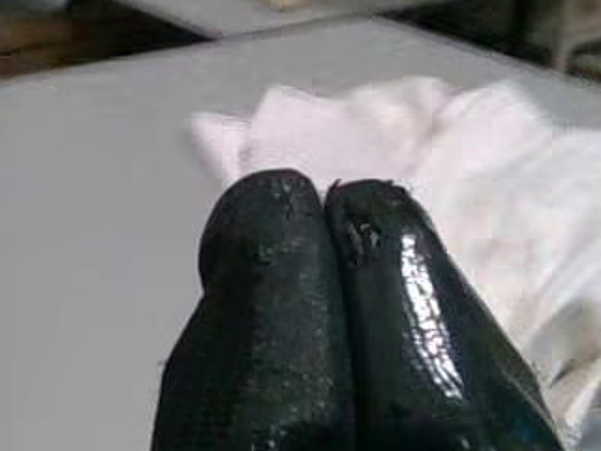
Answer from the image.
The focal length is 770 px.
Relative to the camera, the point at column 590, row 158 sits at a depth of 56.5 cm.
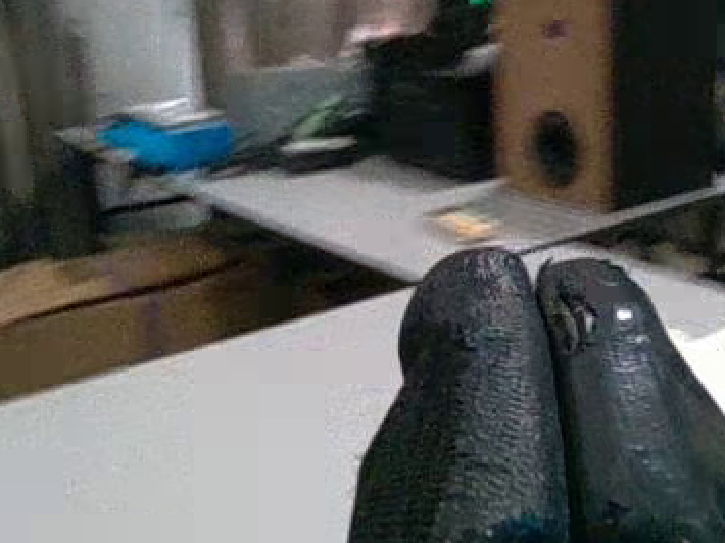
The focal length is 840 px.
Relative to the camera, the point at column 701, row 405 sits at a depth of 6.8 cm.
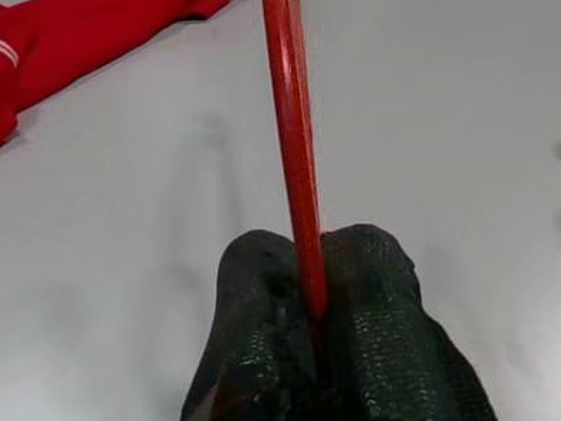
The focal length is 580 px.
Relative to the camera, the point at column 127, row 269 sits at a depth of 24.5 cm.
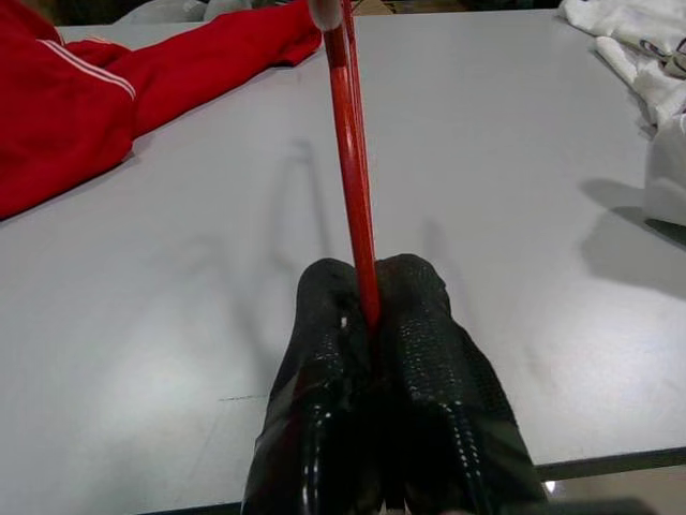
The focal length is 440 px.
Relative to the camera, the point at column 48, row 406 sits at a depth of 17.3 cm.
